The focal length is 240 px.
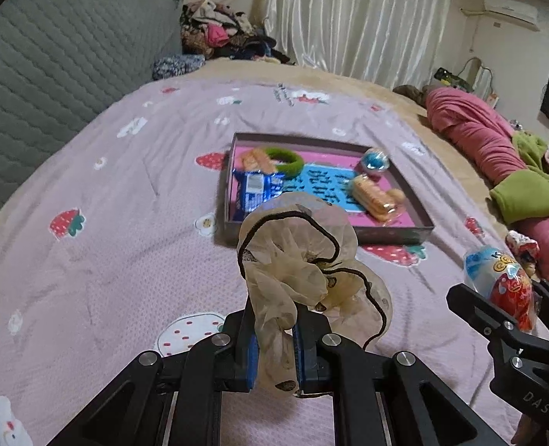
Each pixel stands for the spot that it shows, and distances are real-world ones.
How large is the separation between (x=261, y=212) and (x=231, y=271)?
16.4cm

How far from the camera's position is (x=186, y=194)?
12.52 inches

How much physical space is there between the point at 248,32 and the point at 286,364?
2.07m

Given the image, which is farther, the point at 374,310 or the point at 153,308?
the point at 153,308

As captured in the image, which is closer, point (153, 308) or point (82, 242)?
point (153, 308)

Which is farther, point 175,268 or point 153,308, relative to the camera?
point 175,268

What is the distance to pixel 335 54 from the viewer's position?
6.560 feet

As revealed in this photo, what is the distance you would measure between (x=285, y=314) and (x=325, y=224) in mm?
42

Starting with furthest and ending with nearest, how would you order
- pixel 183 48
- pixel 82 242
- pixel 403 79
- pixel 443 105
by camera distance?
pixel 403 79, pixel 183 48, pixel 443 105, pixel 82 242

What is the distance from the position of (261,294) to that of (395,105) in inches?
48.95

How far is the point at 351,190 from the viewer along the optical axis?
36.8 cm

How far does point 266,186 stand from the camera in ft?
0.96

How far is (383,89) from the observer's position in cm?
128.9

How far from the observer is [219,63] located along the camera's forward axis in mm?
1193

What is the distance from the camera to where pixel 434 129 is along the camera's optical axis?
809 millimetres

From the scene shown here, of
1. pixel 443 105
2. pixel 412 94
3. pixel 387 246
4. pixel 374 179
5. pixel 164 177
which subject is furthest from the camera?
pixel 412 94

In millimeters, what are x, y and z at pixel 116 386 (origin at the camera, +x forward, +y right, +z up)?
(47, -48, -48)

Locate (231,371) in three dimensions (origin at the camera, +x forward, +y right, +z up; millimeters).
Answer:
(66, -14, -48)

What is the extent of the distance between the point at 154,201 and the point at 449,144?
1.00m

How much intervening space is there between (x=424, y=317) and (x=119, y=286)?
1.097 feet

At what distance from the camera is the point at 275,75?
1003 mm

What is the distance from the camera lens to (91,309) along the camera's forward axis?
178 millimetres

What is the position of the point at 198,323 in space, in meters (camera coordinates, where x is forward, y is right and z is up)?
(0.196, -0.069, -0.091)
